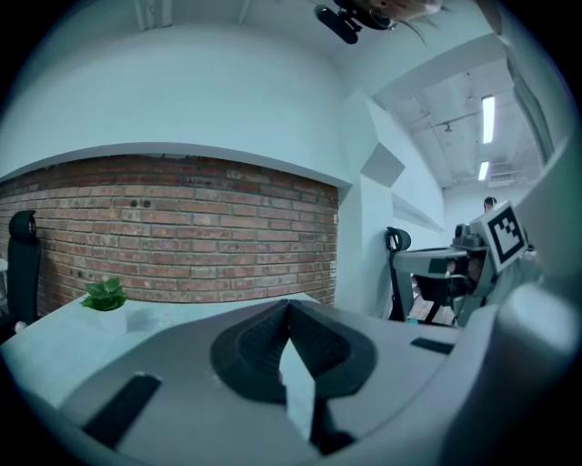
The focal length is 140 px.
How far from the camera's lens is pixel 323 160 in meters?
0.676

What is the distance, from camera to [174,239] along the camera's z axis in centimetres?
48.0

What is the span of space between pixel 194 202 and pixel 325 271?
0.803 m

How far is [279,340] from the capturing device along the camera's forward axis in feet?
0.290

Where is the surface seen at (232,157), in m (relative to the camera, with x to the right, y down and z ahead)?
(-0.252, -0.328, 0.523)

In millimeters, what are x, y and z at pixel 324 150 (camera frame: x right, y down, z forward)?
(185, -456, 683)

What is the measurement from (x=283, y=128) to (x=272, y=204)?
38.2 centimetres

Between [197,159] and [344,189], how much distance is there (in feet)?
2.762

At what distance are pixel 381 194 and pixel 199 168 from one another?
3.532 feet

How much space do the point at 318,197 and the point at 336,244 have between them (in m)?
0.331

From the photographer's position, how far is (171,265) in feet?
1.538

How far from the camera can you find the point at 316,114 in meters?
0.677

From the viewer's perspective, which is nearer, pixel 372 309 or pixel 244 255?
pixel 244 255

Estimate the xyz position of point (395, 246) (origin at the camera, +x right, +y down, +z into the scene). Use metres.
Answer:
(0.719, 0.093, 0.810)

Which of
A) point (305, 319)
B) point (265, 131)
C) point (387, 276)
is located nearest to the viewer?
point (305, 319)

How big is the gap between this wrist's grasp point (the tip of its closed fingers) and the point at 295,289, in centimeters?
67.4

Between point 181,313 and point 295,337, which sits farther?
point 181,313

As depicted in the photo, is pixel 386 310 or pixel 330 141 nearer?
pixel 330 141

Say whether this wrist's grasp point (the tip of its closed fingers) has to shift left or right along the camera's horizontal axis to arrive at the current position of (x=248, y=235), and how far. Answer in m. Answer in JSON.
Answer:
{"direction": "left", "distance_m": 0.206}

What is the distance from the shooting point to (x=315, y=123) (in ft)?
2.182

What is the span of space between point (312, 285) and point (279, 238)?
35.2 cm

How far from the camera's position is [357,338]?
0.052m

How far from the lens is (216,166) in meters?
0.562

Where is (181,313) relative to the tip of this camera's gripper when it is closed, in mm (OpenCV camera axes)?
(-438, 265, 297)

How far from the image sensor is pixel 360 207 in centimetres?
73.2

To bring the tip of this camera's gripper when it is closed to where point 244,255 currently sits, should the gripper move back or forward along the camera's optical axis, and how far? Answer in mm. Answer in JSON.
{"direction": "forward", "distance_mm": 507}

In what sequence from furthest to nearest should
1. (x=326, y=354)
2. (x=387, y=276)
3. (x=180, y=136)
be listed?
(x=387, y=276)
(x=180, y=136)
(x=326, y=354)
